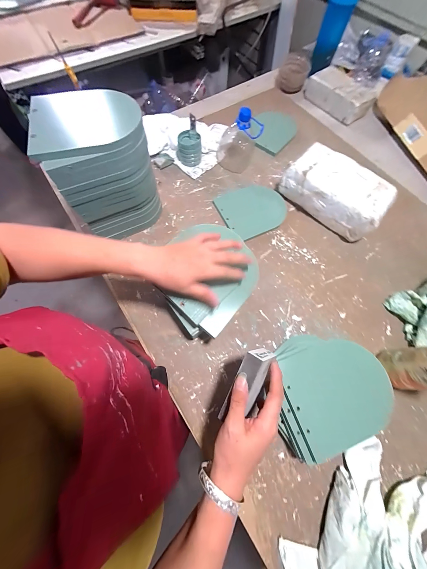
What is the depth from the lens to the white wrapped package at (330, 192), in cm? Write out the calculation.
Opposite edges: (290, 164), (380, 223)
True size across the line of sight ~ 27.0 cm
Apparent size = sqrt((380 - 290)**2 + (223 - 164)**2) = 108 px
Focal length ~ 200 px
Depth = focal length * true size / apparent size = 200 * 27.0 / 108 = 50.0 cm
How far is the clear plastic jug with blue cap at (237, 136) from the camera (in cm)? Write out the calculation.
Opposite edges: (251, 110), (224, 169)
True size across the line of sight ~ 17.8 cm
Apparent size = sqrt((251 - 224)**2 + (169 - 110)**2) = 65 px
Depth = focal length * true size / apparent size = 200 * 17.8 / 65 = 54.8 cm
